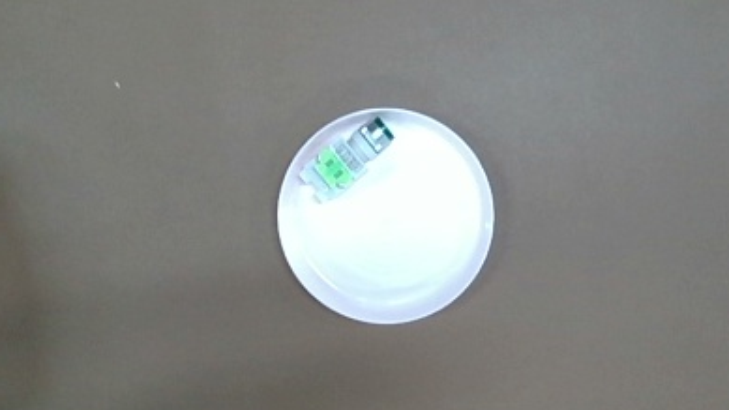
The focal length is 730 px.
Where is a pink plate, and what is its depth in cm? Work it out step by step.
Position in the image: (400, 242)
Edges: (276, 217), (493, 217)
Size in the image = 493 - 276 = 217 px
Actual size ≈ 18.7 cm
Depth = focal length × actual size / size in the image = 730 × 18.7 / 217 = 62.9 cm
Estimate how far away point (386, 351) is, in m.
0.65
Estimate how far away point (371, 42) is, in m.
0.62
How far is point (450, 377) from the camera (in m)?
0.66
